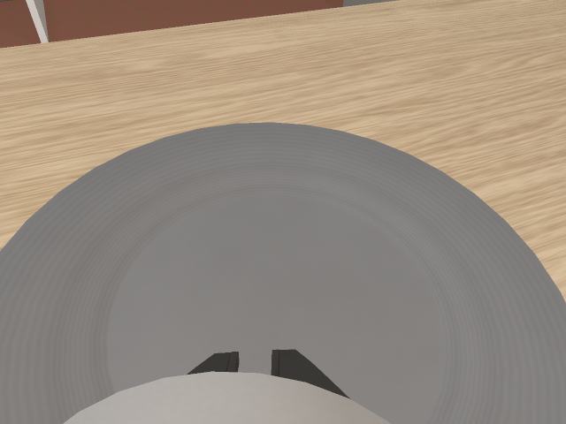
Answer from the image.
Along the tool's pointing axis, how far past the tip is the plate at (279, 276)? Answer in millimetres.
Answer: 78 millimetres.
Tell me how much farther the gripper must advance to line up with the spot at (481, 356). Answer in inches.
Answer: 2 inches.
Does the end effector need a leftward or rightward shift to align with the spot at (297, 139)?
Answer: Right.
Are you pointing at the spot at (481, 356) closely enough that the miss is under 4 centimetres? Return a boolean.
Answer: False
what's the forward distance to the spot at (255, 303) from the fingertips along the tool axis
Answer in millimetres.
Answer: 66 millimetres.
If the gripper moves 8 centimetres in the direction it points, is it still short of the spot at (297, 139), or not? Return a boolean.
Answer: True
